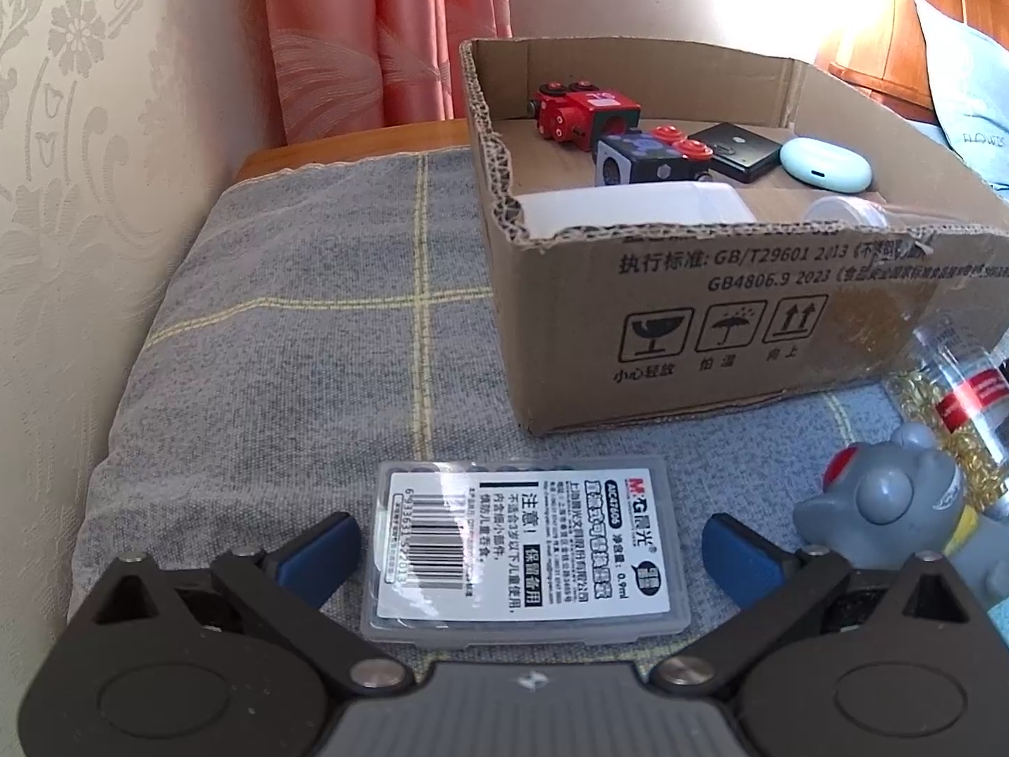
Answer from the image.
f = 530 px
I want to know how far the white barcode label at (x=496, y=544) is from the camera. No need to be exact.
14 cm.
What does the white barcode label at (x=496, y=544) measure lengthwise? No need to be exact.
8 cm.
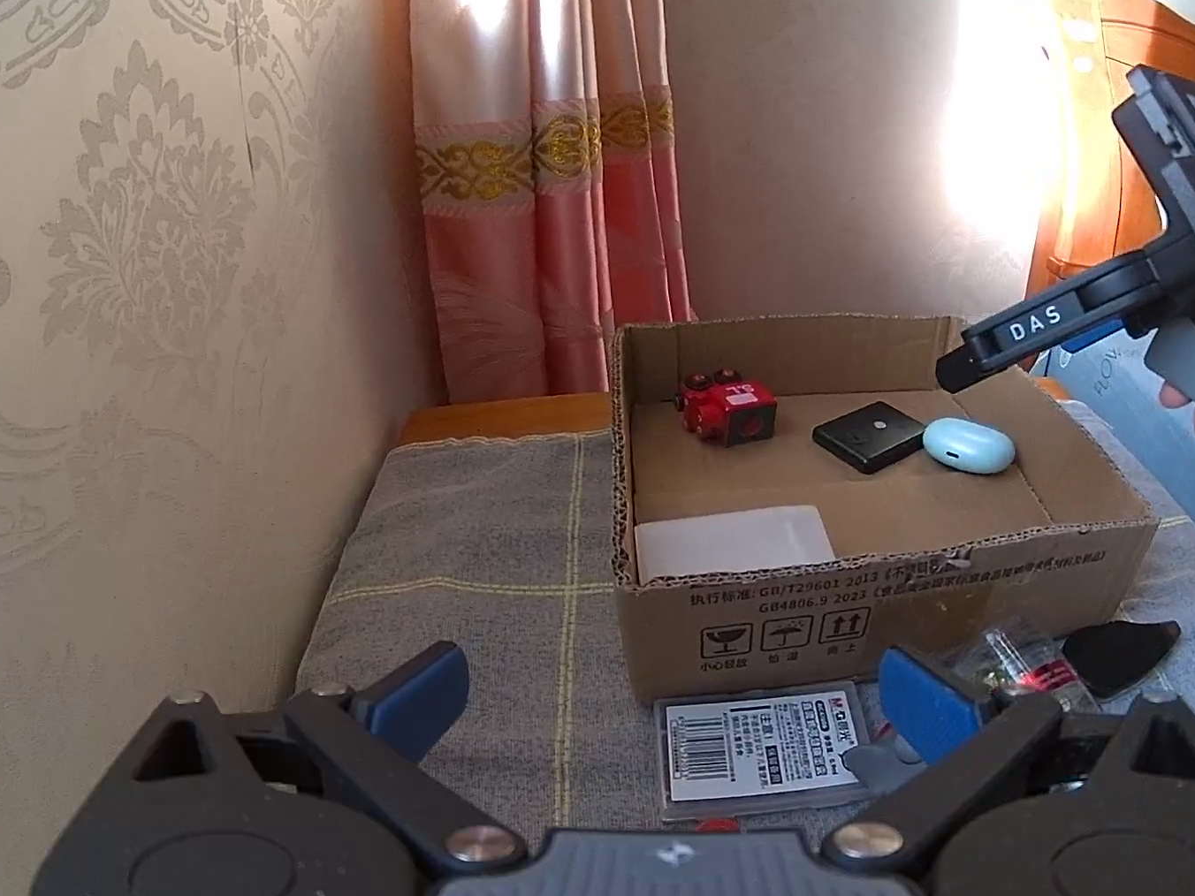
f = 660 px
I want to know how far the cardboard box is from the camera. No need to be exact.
24 cm.
